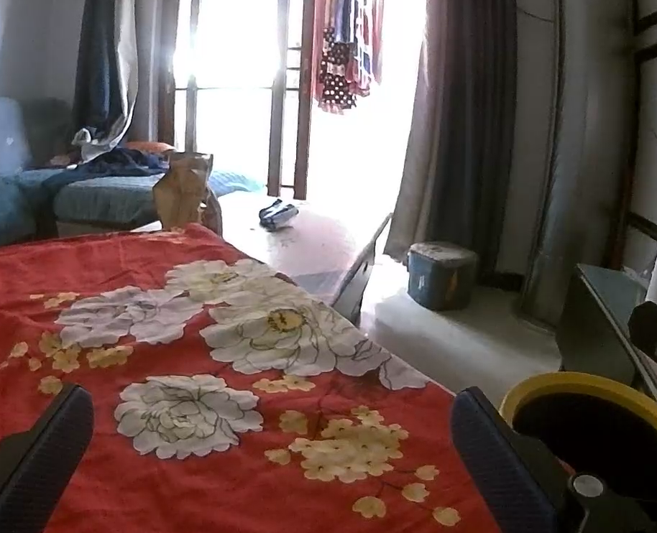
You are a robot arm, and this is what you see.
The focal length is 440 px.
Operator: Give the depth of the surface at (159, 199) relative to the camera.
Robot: 1.10 m
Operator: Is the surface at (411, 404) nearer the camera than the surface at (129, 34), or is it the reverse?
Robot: the surface at (411, 404)
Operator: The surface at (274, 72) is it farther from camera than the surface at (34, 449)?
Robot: yes
